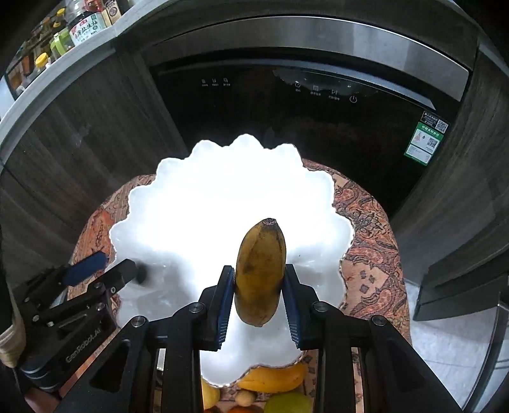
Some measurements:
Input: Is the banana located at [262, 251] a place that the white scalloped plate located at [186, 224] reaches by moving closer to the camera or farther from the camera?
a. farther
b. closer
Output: b
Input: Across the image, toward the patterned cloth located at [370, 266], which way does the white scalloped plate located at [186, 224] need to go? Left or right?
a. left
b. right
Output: b
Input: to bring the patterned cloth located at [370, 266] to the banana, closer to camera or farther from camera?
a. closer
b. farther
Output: a
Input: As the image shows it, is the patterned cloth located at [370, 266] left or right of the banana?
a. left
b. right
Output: b
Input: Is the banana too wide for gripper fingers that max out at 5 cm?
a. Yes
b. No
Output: b
